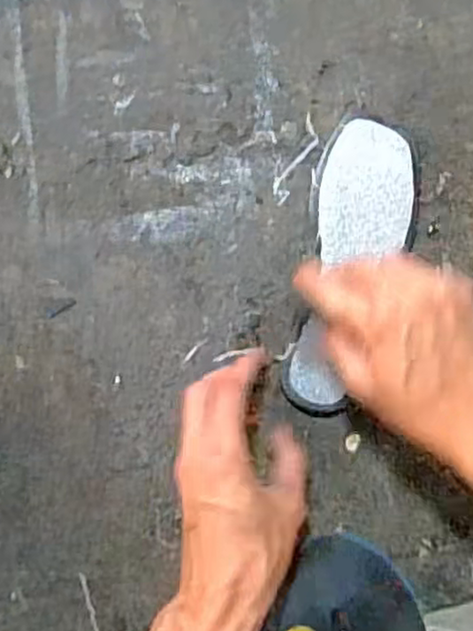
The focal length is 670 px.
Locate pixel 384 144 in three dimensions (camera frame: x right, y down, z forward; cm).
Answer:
(11.7, -13.7, 51.4)

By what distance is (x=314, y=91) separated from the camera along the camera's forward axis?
531 millimetres

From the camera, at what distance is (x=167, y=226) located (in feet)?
1.727

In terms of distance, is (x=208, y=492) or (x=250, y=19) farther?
(x=250, y=19)

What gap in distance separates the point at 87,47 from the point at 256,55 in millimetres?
138

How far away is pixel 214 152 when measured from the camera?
52.9 cm

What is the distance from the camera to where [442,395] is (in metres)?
0.398

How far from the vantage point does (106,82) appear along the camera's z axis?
0.526 meters

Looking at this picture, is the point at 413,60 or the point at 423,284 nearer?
the point at 423,284

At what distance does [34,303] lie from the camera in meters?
0.523

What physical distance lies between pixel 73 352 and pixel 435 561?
0.311m

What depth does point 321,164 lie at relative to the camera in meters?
0.520

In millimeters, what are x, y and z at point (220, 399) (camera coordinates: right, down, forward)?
(-10, 53, 451)

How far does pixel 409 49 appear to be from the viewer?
1.749ft

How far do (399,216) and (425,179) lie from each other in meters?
0.047

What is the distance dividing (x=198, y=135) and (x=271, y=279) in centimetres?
13.1

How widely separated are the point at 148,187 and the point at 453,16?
11.65 inches

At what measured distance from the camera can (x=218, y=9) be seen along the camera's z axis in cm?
53.1

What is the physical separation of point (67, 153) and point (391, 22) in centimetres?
28.8

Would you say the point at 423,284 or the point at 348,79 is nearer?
the point at 423,284

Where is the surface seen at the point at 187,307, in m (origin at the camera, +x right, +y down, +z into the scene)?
(-0.037, -0.008, 0.525)
